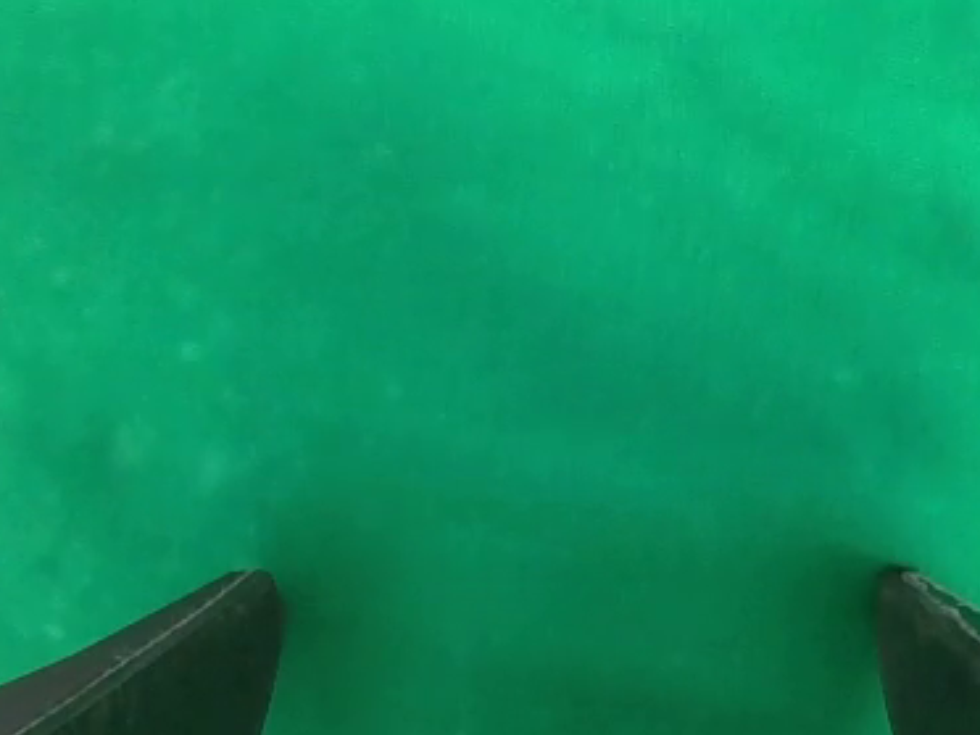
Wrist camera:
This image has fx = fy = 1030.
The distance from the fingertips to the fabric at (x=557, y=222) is 0.052 metres.
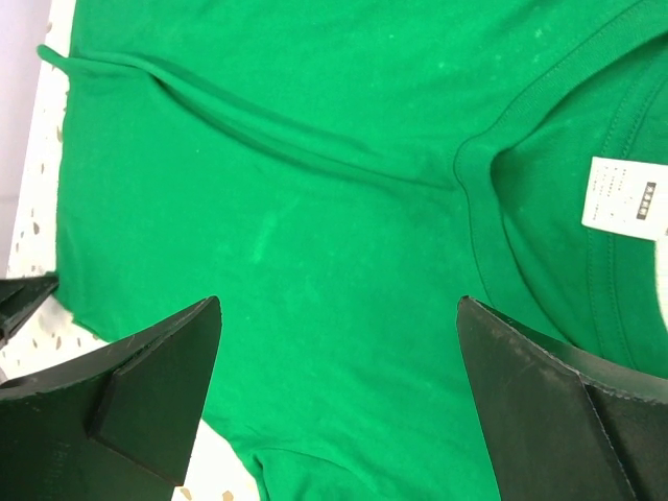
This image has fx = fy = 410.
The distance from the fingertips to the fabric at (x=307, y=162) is 0.161 metres.
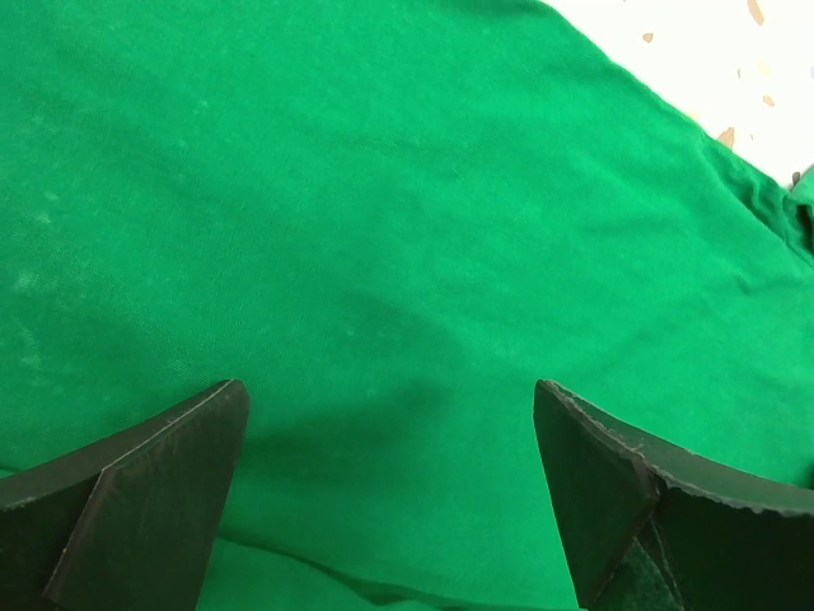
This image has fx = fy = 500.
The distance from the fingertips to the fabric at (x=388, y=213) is 0.064 metres.
